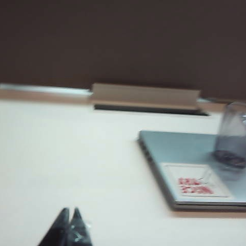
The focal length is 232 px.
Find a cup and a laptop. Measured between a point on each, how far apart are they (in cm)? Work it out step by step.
Cup: at (233, 135), depth: about 42.0 cm
Laptop: at (181, 149), depth: about 48.1 cm
Gap in the image plane: about 7.7 cm
Depth gap = 48.1 - 42.0 = 6.1 cm
Distance = sqrt(gap in the image plane^2 + depth gap^2) = sqrt(7.7^2 + 6.1^2) = 9.8 cm
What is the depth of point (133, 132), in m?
0.580
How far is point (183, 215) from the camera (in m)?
0.343
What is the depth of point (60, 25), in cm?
68.4
